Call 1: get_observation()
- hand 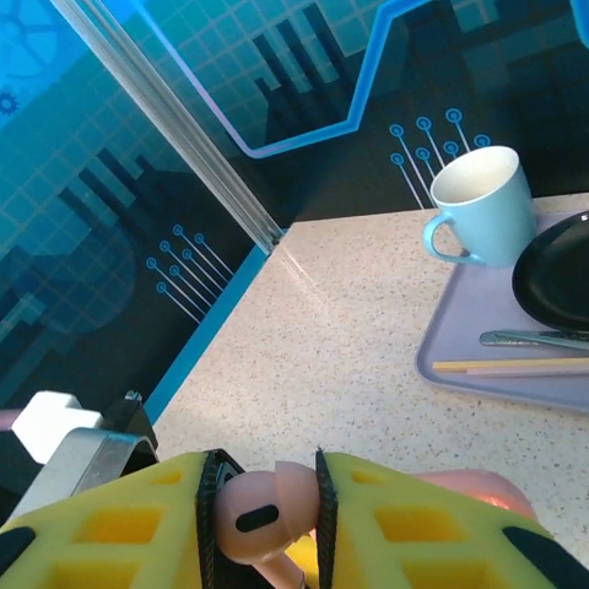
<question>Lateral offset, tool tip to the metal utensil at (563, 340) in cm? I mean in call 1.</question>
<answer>25.0cm right</answer>
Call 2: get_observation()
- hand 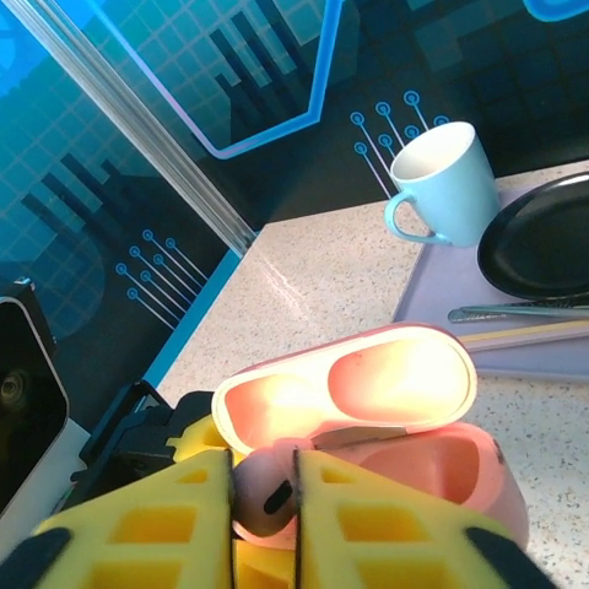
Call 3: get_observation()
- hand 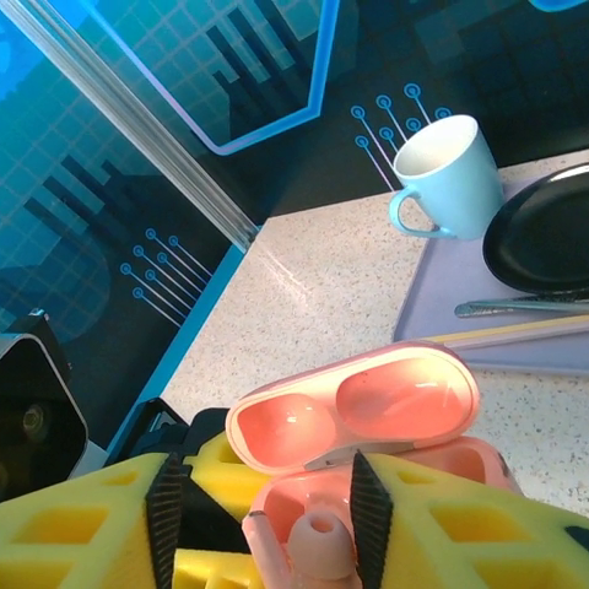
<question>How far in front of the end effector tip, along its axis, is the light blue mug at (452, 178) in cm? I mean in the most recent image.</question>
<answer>roughly 36.9cm</answer>
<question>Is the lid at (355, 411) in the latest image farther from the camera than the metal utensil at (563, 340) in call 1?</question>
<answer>no</answer>
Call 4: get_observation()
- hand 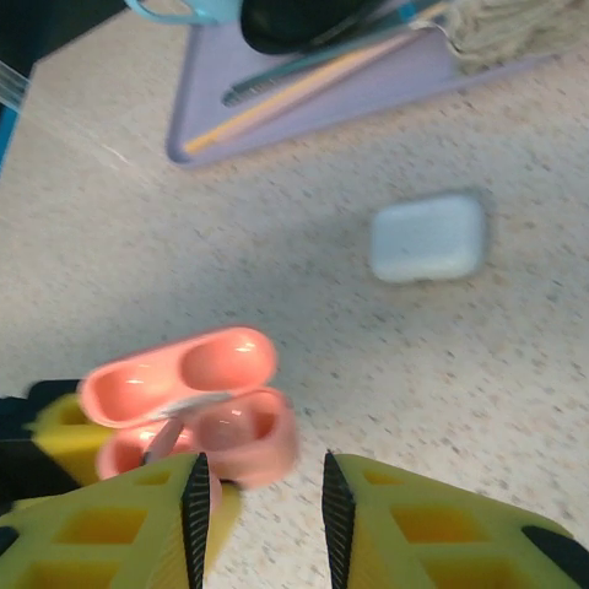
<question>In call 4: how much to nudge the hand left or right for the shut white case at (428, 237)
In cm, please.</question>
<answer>8.4cm right</answer>
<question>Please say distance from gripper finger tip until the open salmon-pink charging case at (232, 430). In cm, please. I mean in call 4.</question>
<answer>roughly 5.3cm</answer>
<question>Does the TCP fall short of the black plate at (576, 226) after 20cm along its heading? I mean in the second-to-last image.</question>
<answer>yes</answer>
